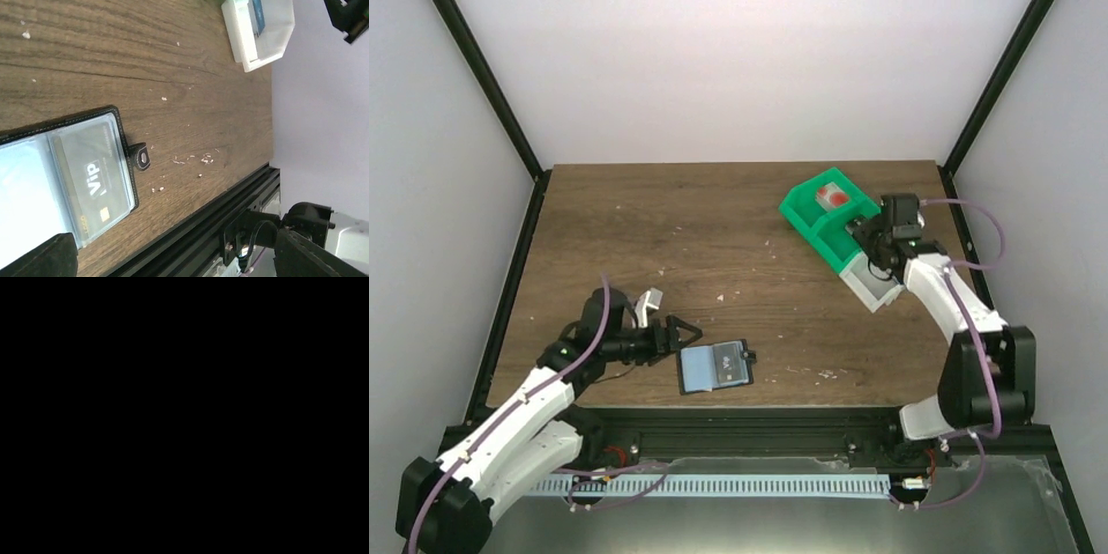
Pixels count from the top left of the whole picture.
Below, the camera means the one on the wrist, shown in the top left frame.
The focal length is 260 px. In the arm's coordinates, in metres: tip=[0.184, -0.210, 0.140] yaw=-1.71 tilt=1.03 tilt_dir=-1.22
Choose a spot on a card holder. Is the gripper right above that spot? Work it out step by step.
Card holder: pixel (17, 190)
Where the gripper would land: (15, 206)
Error right in the image ~ 0.001 m
Error up in the image ~ 0.009 m
Image right, in the arm's axes = (cos(yaw), sin(yaw)) = (cos(-1.71), sin(-1.71)) = (-0.139, -0.990)
Image up, in the arm's axes = (-sin(yaw), cos(yaw)) = (0.990, -0.139)
Move = error right * image right + error up * image up = 0.001 * (-0.139, -0.990) + 0.009 * (0.990, -0.139) = (0.009, -0.002) m
New position = tip + move = (0.184, -0.210) + (0.009, -0.002) = (0.193, -0.212) m
Distance to move = sqrt(0.009**2 + (-0.002)**2) = 0.009 m
Lined up (within 0.02 m)? 0.009 < 0.02, so yes
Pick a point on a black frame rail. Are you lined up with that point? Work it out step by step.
Black frame rail: pixel (212, 230)
Where the gripper would land: (15, 206)
Error right in the image ~ 0.296 m
Error up in the image ~ -0.097 m
Image right, in the arm's axes = (cos(yaw), sin(yaw)) = (cos(-1.71), sin(-1.71)) = (-0.139, -0.990)
Image up, in the arm's axes = (-sin(yaw), cos(yaw)) = (0.990, -0.139)
Move = error right * image right + error up * image up = 0.296 * (-0.139, -0.990) + (-0.097) * (0.990, -0.139) = (-0.137, -0.280) m
New position = tip + move = (0.184, -0.210) + (-0.137, -0.280) = (0.047, -0.490) m
Distance to move = sqrt((-0.137)**2 + (-0.280)**2) = 0.312 m
Lined up (within 0.02 m)? 0.312 >= 0.02, so no
